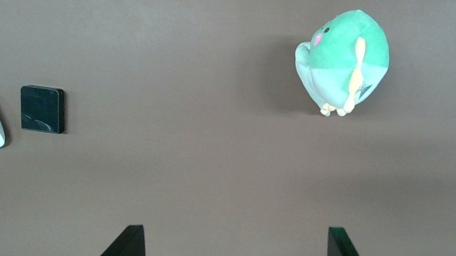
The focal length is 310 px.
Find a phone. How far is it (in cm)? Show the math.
Pixel: (43, 109)
Edges: (42, 86), (42, 131)
Apparent size = 131 - 86 = 45 px
Actual size ~ 8.5 cm
Depth = focal length * actual size / apparent size = 310 * 8.5 / 45 = 58.6 cm
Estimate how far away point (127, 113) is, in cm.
58.5
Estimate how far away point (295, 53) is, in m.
0.556
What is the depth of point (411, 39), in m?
0.546
